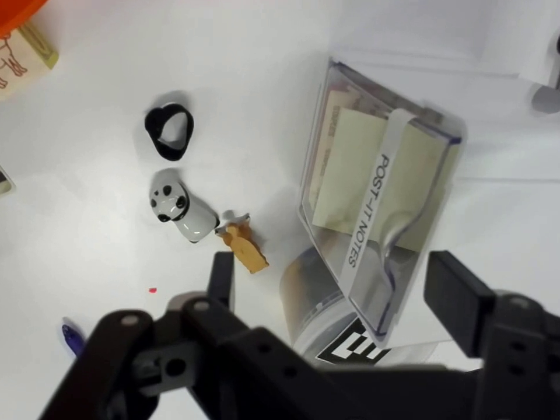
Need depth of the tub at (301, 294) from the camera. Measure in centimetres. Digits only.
31.8

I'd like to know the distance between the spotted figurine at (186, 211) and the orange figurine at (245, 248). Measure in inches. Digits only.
2.1

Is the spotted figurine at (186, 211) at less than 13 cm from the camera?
No.

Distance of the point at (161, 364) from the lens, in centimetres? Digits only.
11.1

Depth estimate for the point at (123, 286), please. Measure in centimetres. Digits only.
31.8

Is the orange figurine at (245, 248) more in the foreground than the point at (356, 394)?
No.

